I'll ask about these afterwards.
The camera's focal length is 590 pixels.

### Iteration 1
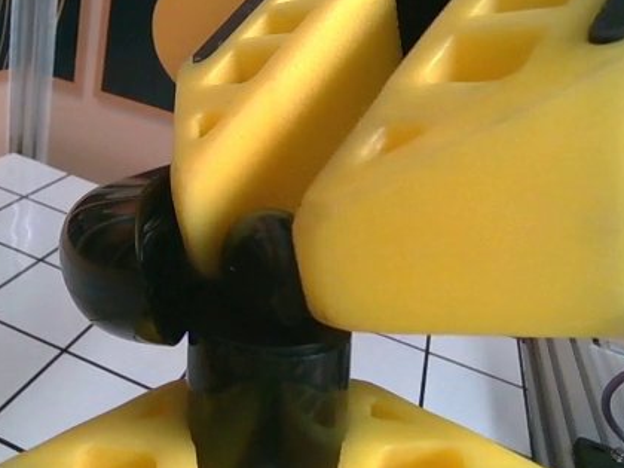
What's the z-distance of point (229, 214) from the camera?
0.075 metres

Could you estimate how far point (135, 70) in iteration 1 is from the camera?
0.753 metres

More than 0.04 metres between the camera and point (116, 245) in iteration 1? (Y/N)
Y


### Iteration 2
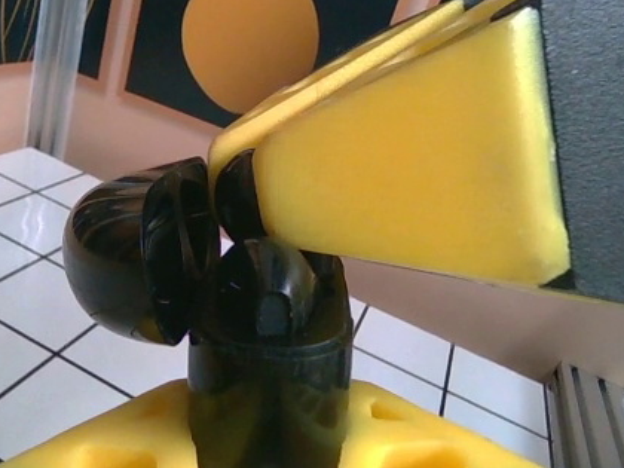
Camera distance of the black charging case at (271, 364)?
0.065 metres

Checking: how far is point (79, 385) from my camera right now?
0.434 metres

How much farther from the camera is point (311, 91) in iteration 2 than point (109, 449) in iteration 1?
0.034 metres

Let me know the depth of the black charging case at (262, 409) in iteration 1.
0.067 metres

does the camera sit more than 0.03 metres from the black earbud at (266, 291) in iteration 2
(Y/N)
Y

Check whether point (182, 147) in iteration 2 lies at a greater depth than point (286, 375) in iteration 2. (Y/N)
Y

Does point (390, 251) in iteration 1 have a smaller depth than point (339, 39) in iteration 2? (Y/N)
Y

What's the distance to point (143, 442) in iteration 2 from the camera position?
0.069 metres

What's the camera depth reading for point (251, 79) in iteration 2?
0.708 metres

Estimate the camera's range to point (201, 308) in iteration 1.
0.072 metres

